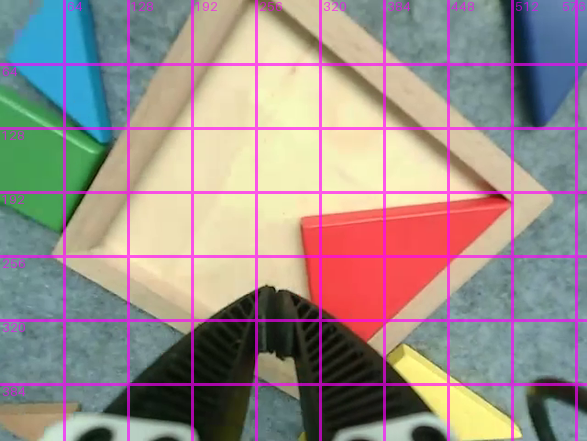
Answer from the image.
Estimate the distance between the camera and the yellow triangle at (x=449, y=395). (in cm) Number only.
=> 16.6
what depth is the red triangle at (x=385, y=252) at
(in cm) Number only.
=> 13.9
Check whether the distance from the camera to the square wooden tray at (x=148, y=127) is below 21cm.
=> Yes.
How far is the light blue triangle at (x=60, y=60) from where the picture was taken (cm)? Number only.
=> 11.8
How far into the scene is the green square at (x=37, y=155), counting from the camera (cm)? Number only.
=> 12.8
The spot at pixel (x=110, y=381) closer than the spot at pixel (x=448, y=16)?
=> No.
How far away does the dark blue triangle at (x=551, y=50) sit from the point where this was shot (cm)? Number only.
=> 11.5
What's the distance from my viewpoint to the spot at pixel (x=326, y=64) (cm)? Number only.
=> 12.3
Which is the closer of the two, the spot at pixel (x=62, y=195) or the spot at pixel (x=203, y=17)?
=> spot at pixel (x=203, y=17)
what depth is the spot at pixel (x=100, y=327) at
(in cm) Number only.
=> 16.6
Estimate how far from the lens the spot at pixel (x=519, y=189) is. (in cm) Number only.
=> 13.1
